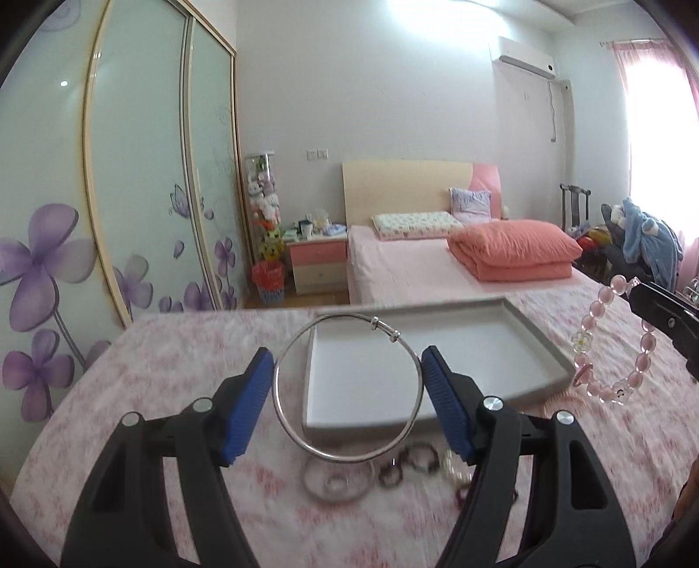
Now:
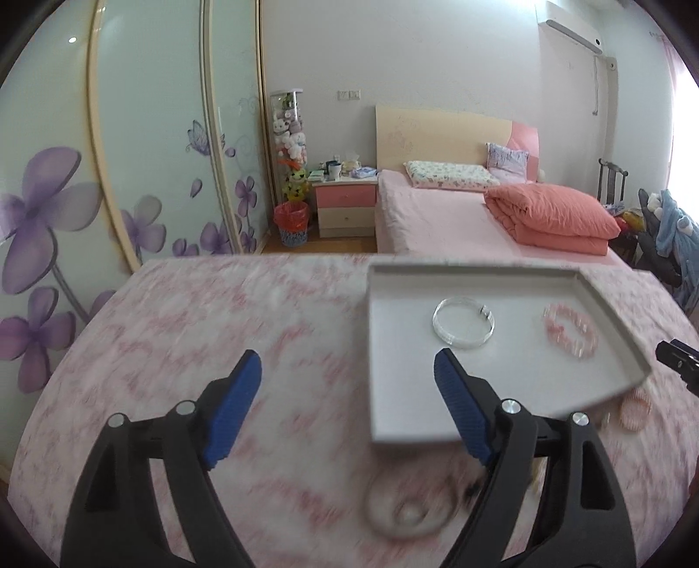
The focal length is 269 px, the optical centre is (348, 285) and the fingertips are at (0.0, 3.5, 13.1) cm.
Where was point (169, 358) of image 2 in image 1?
[166, 386]
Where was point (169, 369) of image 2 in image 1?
[166, 394]
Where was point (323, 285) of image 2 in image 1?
[283, 331]
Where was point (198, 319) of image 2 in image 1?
[188, 358]
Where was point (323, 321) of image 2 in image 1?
[281, 356]
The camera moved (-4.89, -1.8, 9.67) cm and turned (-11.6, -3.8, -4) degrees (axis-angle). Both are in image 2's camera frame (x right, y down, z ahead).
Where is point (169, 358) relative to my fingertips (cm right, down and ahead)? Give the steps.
Same point in image 1: (166, 386)
Lens distortion: too large to triangulate
Estimated depth ≈ 24.0 cm
Right of the camera ≈ -19.7 cm
Down from the camera ≈ 8.1 cm
From the fingertips = (right, down, depth) − fingertips = (-19.7, 8.1, 24.0) − (0.0, 3.5, 13.1) = (-19.7, 4.6, 10.9) cm
Would the fingertips close on that exact spot? no
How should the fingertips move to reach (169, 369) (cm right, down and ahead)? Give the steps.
Same point in image 1: (166, 394)
Lens distortion: too large to triangulate
Estimated depth ≈ 22.8 cm
Right of the camera ≈ -19.0 cm
Down from the camera ≈ 9.0 cm
From the fingertips = (right, down, depth) − fingertips = (-19.0, 9.0, 22.8) − (0.0, 3.5, 13.1) = (-19.0, 5.5, 9.7) cm
Would the fingertips close on that exact spot? no
